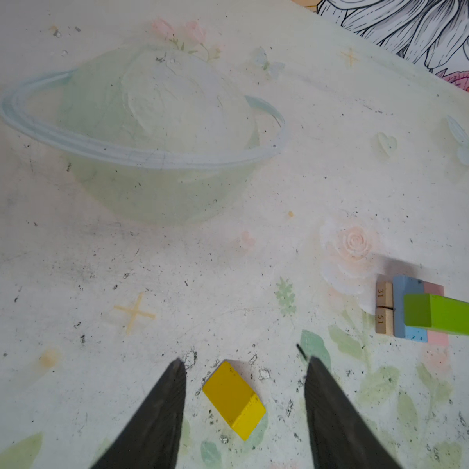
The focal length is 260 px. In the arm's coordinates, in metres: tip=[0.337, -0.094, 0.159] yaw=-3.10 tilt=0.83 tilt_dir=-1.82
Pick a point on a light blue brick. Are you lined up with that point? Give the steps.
Light blue brick: pixel (409, 330)
Spot straight below the gripper: (192, 344)
Error right in the image ≈ 0.213 m
Error up in the image ≈ 0.008 m
Image right, in the arm's axes = (cos(yaw), sin(yaw)) = (cos(-3.10), sin(-3.10)) = (-0.999, -0.042)
Image up, in the arm's axes = (-sin(yaw), cos(yaw)) = (0.042, -0.999)
Move = error right × image right + error up × image up = 0.213 × (-0.999, -0.042) + 0.008 × (0.042, -0.999) = (-0.212, -0.017) m
Target = tip + move = (0.337, -0.094) + (-0.212, -0.017) = (0.125, -0.111) m
Length of the move = √((-0.212)² + (-0.017)²) = 0.213 m
Lined up (within 0.02 m)? 0.213 ≥ 0.02, so no
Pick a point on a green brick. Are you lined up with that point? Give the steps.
Green brick: pixel (441, 315)
Spot straight below the gripper: (192, 344)
Error right in the image ≈ 0.220 m
Error up in the image ≈ 0.022 m
Image right, in the arm's axes = (cos(yaw), sin(yaw)) = (cos(-3.10), sin(-3.10)) = (-0.999, -0.042)
Image up, in the arm's axes = (-sin(yaw), cos(yaw)) = (0.042, -0.999)
Move = error right × image right + error up × image up = 0.220 × (-0.999, -0.042) + 0.022 × (0.042, -0.999) = (-0.219, -0.031) m
Target = tip + move = (0.337, -0.094) + (-0.219, -0.031) = (0.118, -0.125) m
Length of the move = √((-0.219)² + (-0.031)²) = 0.221 m
Lined up (within 0.02 m)? 0.221 ≥ 0.02, so no
